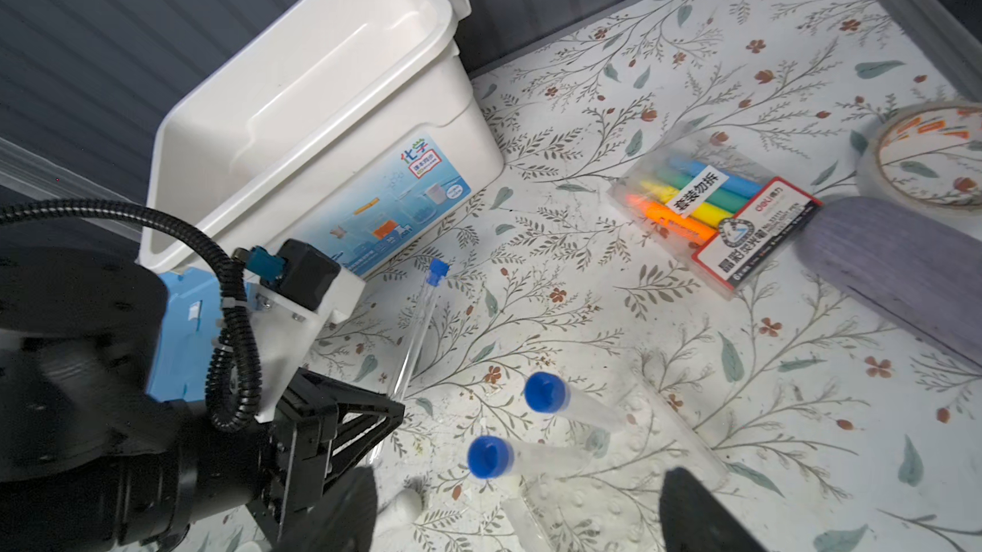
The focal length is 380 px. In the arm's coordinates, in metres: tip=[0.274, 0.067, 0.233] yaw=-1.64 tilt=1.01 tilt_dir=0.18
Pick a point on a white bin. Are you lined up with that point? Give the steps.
White bin: at (406, 133)
Going straight down, the gripper lands at: (628, 490)
Offset right in the image ≈ -0.136 m
Offset up in the image ≈ 0.257 m
Image right, in the arm's axes = (cos(yaw), sin(yaw)) = (cos(-1.64), sin(-1.64)) = (-0.069, -0.998)
Image up, in the arm's axes = (-sin(yaw), cos(yaw)) = (0.998, -0.069)
Move = offset right × image right + offset up × image up = -0.136 × (-0.069, -0.998) + 0.257 × (0.998, -0.069) = (0.266, 0.118) m
New position = tip + move = (0.274, 0.067) + (0.266, 0.118) = (0.540, 0.185) m
Distance to move = √(0.266² + 0.118²) = 0.291 m
Lined up (within 0.02 m)? 0.291 ≥ 0.02, so no
